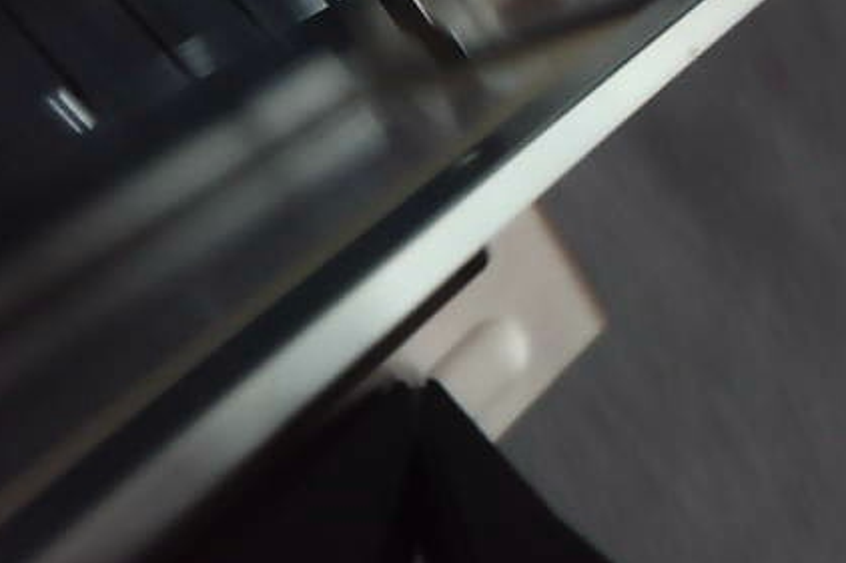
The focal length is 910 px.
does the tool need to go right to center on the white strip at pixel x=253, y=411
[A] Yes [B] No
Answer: B
